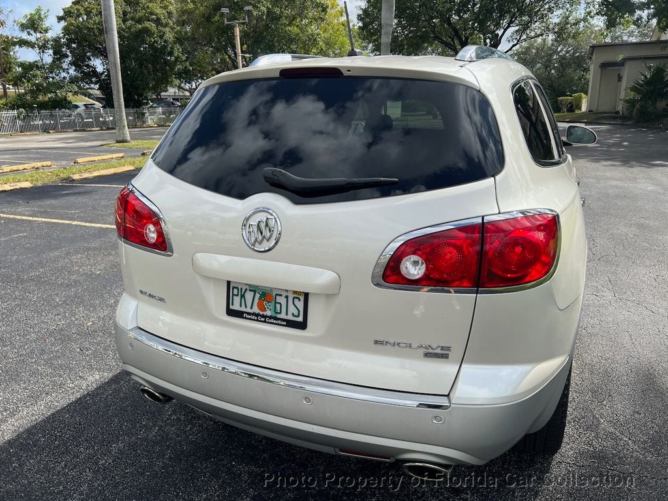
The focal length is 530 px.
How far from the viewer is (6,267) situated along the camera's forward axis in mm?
5270

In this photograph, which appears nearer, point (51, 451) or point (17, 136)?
point (51, 451)

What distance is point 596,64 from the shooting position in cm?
3584

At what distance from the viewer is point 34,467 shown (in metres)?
2.48

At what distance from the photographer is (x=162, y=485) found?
2379 millimetres

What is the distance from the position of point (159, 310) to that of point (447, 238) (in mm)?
1271

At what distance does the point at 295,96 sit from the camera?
217cm

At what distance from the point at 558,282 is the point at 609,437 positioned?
123 centimetres

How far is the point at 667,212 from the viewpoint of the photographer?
24.7 feet

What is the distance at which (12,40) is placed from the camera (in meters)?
32.7

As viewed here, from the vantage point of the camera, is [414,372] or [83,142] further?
[83,142]

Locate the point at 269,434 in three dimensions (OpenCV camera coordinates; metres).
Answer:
(-0.25, 0.72, 2.09)

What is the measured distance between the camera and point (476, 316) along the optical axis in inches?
70.0

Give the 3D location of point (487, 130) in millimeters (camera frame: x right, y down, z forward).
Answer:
(556, -436, 1927)

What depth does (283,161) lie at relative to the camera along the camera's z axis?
80.5 inches

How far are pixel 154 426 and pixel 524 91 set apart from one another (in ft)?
8.45

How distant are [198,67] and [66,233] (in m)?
37.7

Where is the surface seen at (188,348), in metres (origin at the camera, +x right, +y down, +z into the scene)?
(-0.59, 0.40, 2.16)

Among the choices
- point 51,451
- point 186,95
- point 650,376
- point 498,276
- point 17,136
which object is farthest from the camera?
point 186,95

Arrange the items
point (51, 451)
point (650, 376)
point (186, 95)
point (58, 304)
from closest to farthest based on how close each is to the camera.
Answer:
point (51, 451), point (650, 376), point (58, 304), point (186, 95)

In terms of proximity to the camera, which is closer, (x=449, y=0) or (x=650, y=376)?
(x=650, y=376)

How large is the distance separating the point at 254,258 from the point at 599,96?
40389 millimetres

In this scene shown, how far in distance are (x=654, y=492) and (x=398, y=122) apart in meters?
1.93
